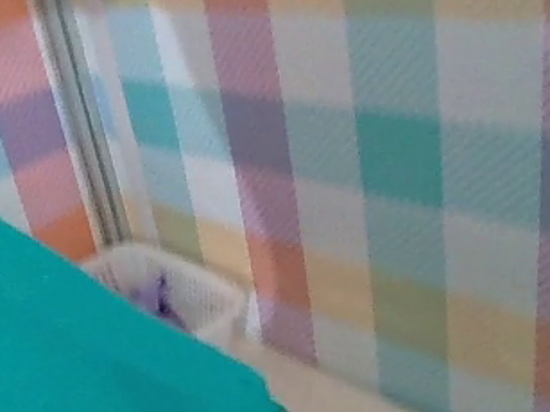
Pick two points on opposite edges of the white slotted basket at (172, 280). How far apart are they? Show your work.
True span ≈ 24.3 cm
Edge pixels: (100, 251), (259, 330)
Apparent span = √((259 − 100)² + (330 − 251)²) = 178 px
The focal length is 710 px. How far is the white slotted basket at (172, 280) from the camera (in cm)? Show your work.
Depth = focal length × true span / apparent span = 710 × 24.3 / 178 = 96.9 cm
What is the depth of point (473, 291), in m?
0.65
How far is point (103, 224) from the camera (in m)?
1.01
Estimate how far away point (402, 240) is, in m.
0.68
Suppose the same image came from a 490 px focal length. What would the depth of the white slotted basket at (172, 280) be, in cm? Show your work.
Depth = focal length × true span / apparent span = 490 × 24.3 / 178 = 66.9 cm
